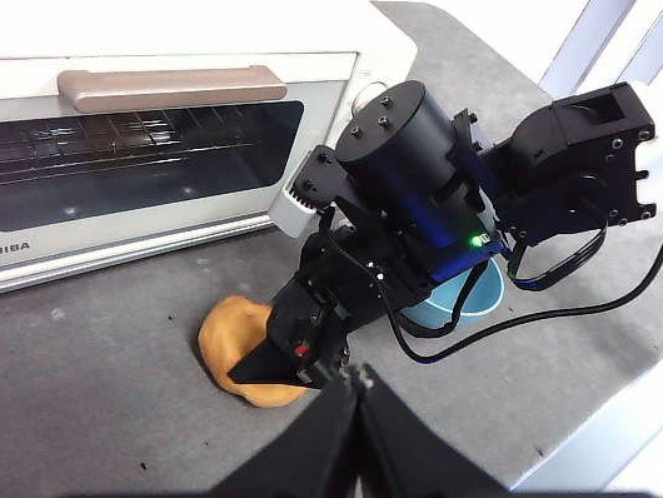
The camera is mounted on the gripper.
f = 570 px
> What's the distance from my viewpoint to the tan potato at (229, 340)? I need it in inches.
The distance from the camera to the tan potato at (229, 340) is 16 inches.
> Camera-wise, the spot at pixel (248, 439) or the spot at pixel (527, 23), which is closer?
Of the spot at pixel (248, 439) and the spot at pixel (527, 23), the one in front from the camera's view is the spot at pixel (248, 439).
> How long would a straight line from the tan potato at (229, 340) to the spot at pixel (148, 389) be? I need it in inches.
A straight line from the tan potato at (229, 340) to the spot at pixel (148, 389) would be 3 inches long.
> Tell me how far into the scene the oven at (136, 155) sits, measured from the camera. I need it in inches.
As far as I can tell, the oven at (136, 155) is 16 inches from the camera.
